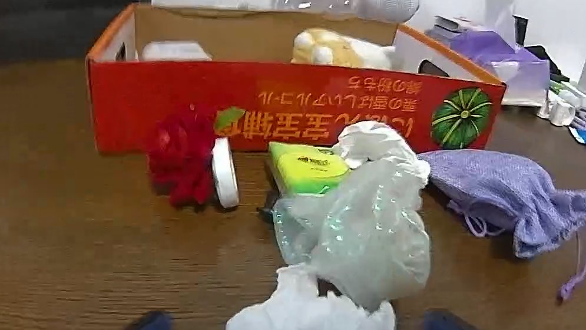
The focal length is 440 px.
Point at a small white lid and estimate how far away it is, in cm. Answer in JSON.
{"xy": [225, 171], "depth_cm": 23.4}
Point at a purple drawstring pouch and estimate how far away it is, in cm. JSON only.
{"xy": [508, 189], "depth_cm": 24.8}
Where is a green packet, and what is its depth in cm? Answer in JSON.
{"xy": [308, 168], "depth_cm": 26.4}
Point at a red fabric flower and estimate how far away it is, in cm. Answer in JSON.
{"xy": [184, 159], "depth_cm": 23.5}
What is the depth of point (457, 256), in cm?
25.1
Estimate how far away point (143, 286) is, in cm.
20.0
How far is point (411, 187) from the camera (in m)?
0.20
